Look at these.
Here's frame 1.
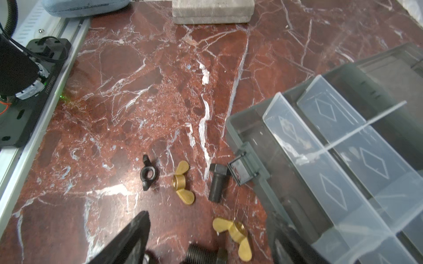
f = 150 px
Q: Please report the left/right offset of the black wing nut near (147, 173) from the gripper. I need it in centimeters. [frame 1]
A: About 7.4 cm left, I think.
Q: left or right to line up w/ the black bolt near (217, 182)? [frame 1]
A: Right, I think.
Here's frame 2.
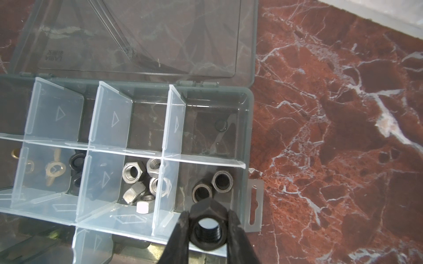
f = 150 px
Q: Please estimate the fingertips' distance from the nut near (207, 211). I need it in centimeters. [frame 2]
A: 1.4 cm in a straight line.
